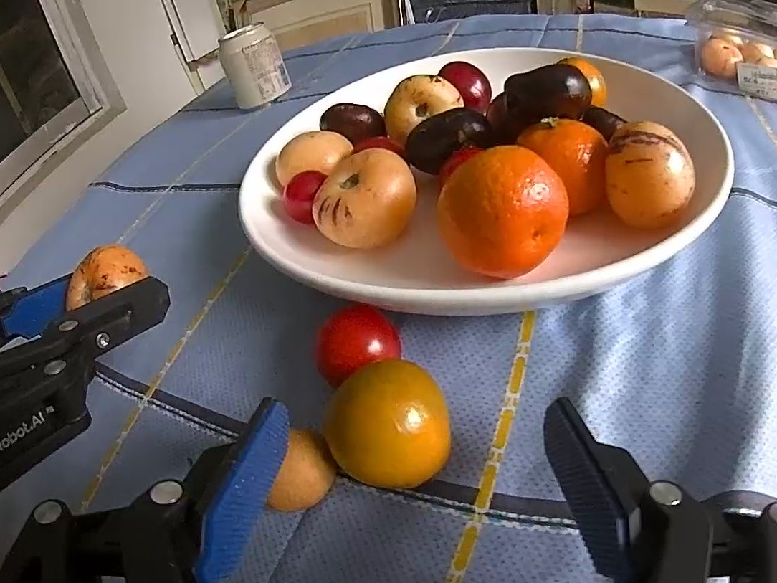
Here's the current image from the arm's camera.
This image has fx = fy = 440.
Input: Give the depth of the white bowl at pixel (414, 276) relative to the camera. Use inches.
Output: 7.0
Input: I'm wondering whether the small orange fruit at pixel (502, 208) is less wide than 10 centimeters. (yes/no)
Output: Yes.
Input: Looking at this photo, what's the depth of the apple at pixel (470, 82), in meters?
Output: 0.246
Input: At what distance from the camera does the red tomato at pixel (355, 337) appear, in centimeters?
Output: 14.4
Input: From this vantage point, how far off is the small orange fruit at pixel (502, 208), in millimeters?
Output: 140
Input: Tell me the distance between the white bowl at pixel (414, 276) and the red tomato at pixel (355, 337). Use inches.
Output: 1.8
